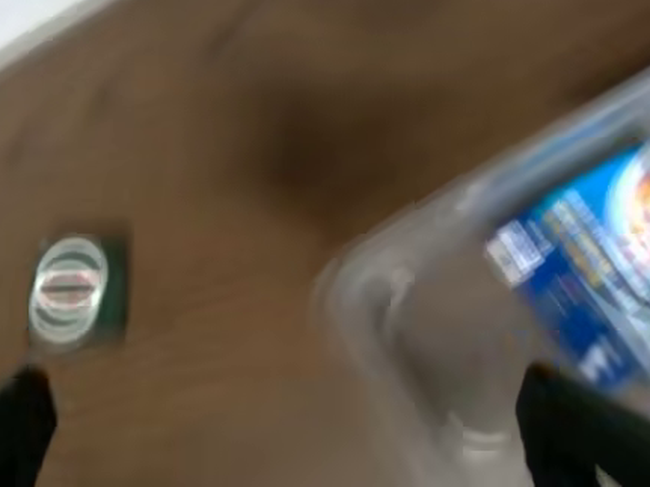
1. Find the distance between the blue box @ (604, 284) and the camera. I need it in inches. A rough figure will do.
10 in
2. how far is the blue box @ (604, 284) off the gripper centerline, left or right? I need it in inches. A rough figure will do.
Right by 7 in
